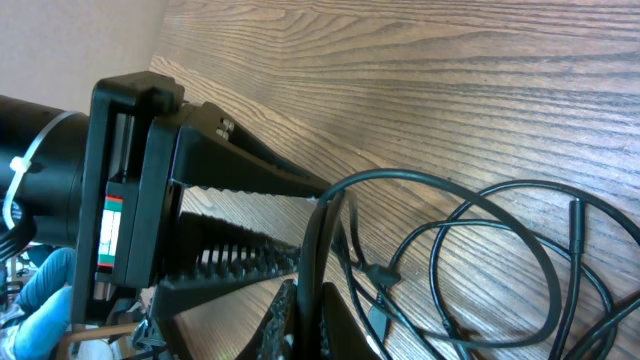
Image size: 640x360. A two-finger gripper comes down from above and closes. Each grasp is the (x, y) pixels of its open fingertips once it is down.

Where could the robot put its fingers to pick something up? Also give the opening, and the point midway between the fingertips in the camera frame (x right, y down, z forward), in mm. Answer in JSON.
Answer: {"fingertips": [[438, 207], [454, 162]], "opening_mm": 28, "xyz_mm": [76, 4, 191]}

